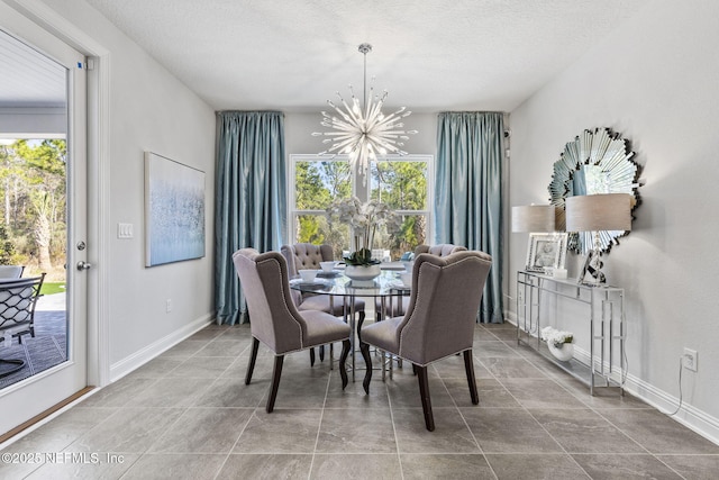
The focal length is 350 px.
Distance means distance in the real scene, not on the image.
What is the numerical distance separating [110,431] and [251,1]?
2710mm

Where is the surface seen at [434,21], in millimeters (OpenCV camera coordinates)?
(532, -1551, 2490)

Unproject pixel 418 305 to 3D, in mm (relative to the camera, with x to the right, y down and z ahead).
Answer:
(327, 361, 1938)

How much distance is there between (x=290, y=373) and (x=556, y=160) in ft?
10.2

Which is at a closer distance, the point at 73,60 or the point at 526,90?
the point at 73,60

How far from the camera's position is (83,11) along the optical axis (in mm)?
2293

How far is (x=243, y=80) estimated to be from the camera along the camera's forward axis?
3477mm

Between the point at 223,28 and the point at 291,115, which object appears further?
the point at 291,115

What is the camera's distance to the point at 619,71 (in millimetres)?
2537

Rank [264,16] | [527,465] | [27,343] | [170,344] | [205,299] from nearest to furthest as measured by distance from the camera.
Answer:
1. [527,465]
2. [27,343]
3. [264,16]
4. [170,344]
5. [205,299]

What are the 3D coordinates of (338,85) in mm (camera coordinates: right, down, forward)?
(-213, -1575, 3582)

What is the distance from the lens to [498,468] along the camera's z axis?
5.36ft

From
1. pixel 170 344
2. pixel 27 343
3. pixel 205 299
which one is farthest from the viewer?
pixel 205 299

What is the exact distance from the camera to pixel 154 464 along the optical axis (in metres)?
1.65

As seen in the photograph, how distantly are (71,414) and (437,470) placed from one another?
2123mm

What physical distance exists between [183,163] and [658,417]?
14.1 feet

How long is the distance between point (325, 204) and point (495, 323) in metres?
2.57

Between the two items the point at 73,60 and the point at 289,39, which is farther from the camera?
the point at 289,39

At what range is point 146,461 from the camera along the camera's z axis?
5.49 ft

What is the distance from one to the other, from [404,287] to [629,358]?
167 centimetres

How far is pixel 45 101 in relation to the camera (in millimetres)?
2107

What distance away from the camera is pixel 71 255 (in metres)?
2.27

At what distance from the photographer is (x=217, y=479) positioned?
1.55 metres
